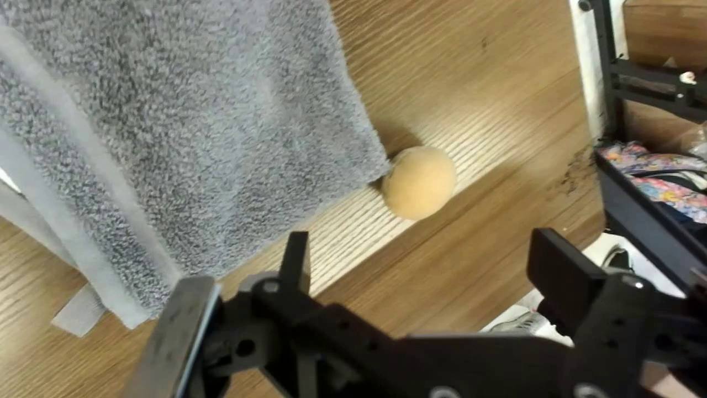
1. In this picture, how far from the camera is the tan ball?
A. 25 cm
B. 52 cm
A
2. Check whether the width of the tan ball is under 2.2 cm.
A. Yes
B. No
B
